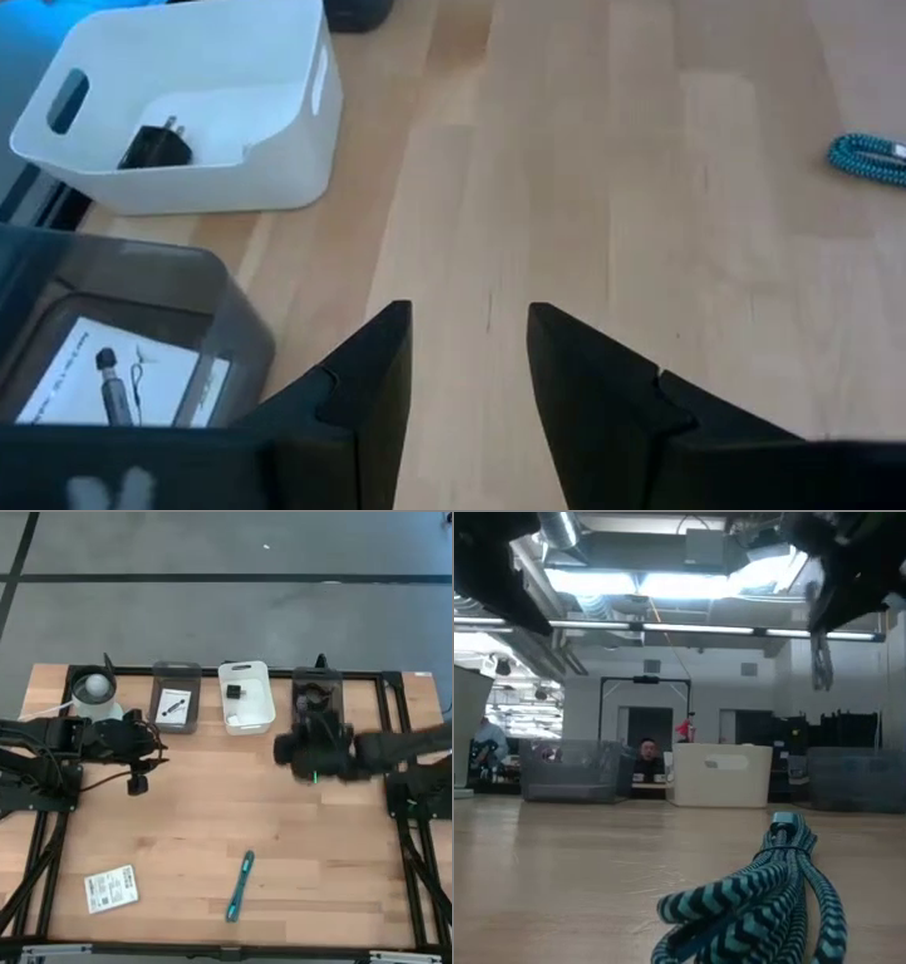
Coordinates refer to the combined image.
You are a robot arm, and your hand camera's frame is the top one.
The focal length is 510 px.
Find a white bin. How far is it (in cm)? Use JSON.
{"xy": [217, 92], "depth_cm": 42.1}
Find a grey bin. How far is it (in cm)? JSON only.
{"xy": [92, 344], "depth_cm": 29.9}
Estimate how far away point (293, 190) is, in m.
0.332
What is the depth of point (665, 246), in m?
0.295
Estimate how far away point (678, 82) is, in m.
0.354
